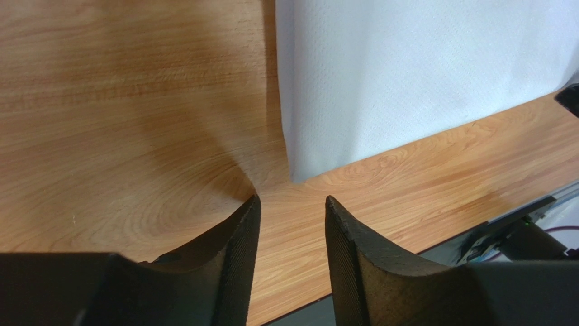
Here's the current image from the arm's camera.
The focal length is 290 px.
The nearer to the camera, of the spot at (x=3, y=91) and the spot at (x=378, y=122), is the spot at (x=3, y=91).
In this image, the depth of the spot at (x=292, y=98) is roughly 114 mm.
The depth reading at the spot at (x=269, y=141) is 132 mm.
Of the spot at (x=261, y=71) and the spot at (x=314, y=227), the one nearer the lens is the spot at (x=261, y=71).
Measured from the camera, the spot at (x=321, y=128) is 118 mm away.
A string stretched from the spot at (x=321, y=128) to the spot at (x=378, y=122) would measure 30 mm.
